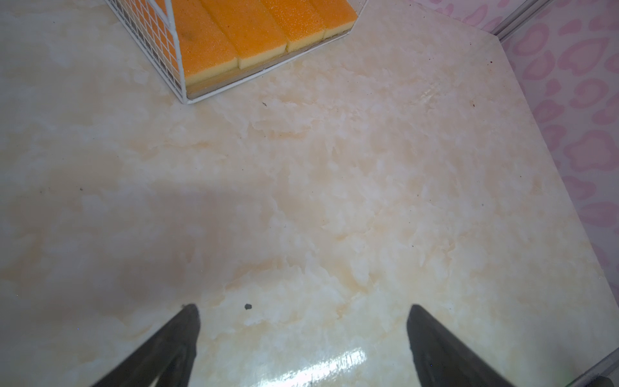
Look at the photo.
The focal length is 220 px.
Question: Quick one: the spot at pixel [277, 357] or the spot at pixel [557, 161], which is farther out from the camera?
(A) the spot at pixel [557, 161]
(B) the spot at pixel [277, 357]
Answer: A

Question: What's the depth to the spot at pixel [53, 14]?
(A) 8.5 inches
(B) 3.9 inches
(C) 1.8 inches
Answer: A

Question: Looking at this photo, would you say the spot at pixel [366, 78] is nearer to the camera than the spot at pixel [81, 45]?
(A) Yes
(B) No
Answer: B

Question: Q: distance between the spot at pixel [293, 308] and the spot at pixel [366, 78]?
(A) 7.6 inches
(B) 13.2 inches
Answer: B

